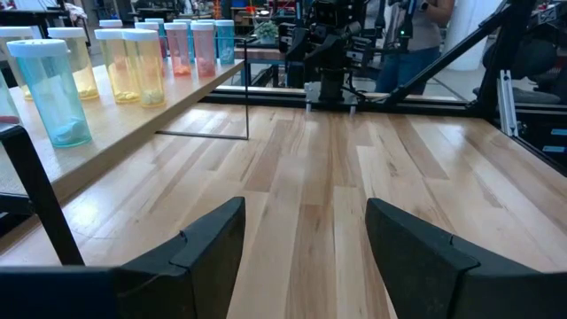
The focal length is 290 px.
<question>Where do I need to move, side to side and up and down, to be pointing at the pale bluish bottle at 40,54?</question>
<answer>Left 146 mm, up 58 mm</answer>
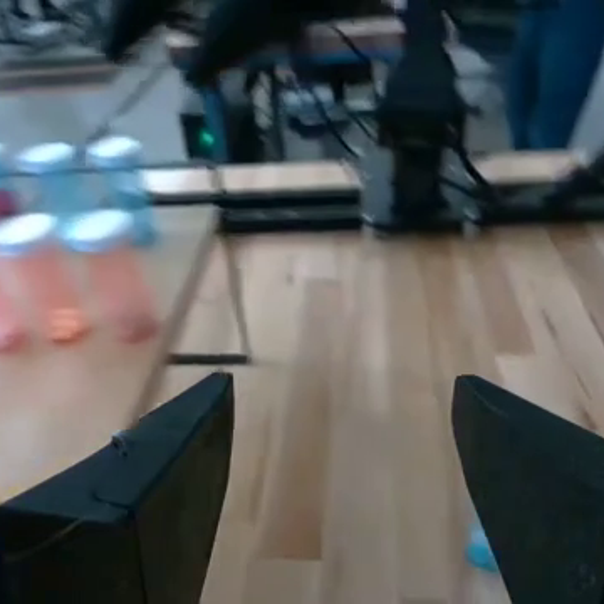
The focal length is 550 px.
<question>Where do I need to move, side to side and up and down, to be pointing at the pink medicine bottle at 96,235?</question>
<answer>Left 101 mm, up 4 mm</answer>
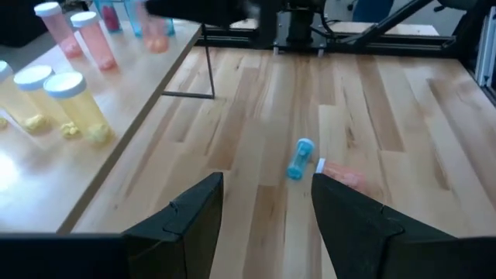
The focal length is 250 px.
<question>Where do I need to move, side to side and up and down, to be pointing at the smooth white cap at 83,18?</question>
<answer>Left 193 mm, up 89 mm</answer>
